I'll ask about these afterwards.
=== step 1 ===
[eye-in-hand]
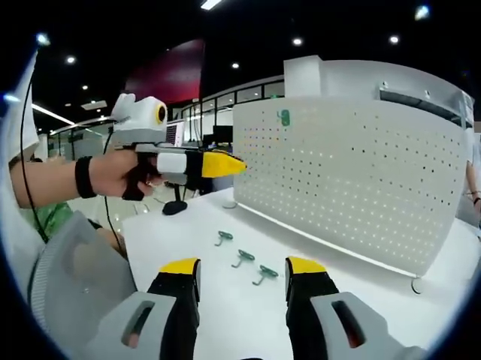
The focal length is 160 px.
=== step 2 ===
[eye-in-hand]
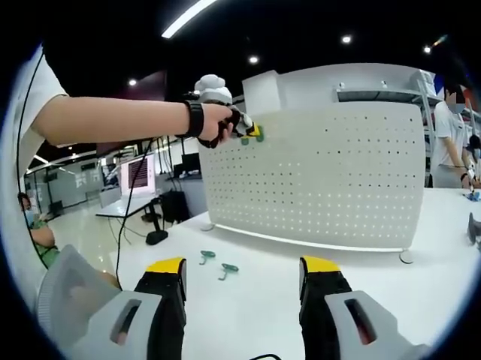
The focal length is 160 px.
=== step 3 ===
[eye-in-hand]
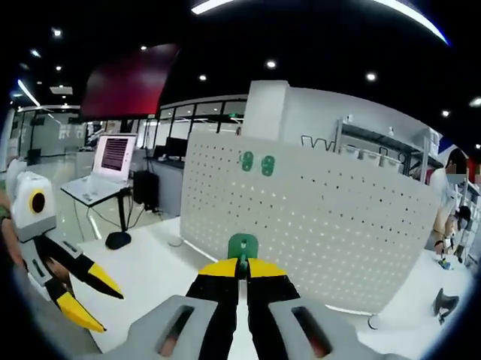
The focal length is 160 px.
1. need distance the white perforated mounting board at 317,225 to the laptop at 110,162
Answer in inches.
Approx. 35.0 inches.
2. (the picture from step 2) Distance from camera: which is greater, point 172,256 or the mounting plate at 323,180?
Point 172,256.
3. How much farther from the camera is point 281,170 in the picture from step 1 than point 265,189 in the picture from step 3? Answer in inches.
3.2 inches.
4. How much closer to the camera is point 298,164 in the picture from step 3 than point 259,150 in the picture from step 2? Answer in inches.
4.8 inches.
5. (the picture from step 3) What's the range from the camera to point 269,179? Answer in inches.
Approx. 13.5 inches.
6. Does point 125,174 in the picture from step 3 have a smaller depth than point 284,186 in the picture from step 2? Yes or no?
No.
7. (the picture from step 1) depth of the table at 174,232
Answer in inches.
Approx. 16.6 inches.
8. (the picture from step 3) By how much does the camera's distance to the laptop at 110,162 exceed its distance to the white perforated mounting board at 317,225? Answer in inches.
Approx. 11.3 inches.
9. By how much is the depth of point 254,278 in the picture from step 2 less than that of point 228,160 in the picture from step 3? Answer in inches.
3.1 inches.
